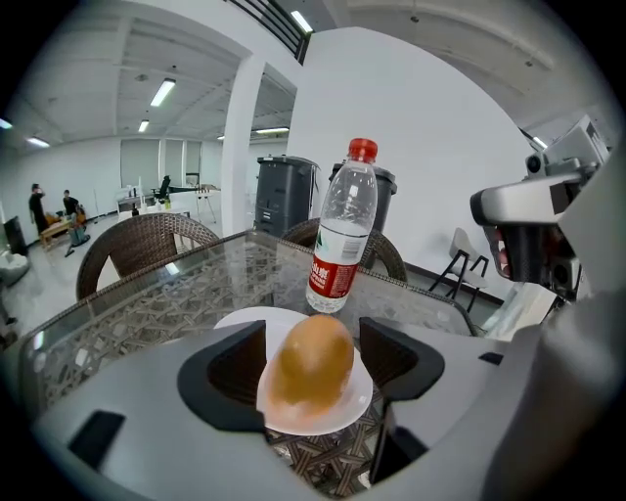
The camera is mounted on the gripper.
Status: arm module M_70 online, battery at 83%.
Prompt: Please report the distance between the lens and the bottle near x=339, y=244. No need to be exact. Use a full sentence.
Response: The z-distance from the camera to the bottle near x=339, y=244 is 16 centimetres.

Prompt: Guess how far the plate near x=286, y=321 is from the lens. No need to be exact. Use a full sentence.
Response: The plate near x=286, y=321 is at a depth of 17 centimetres.

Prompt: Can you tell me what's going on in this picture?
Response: A gripper is positioned around a rounded orange-brown item over a white plate on a glass-topped woven table, with a plastic bottle standing behind it and two people far off in the room.

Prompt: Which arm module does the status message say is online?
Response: M_70

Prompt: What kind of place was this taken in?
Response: A large white-walled indoor workspace

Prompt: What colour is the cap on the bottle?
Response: Red

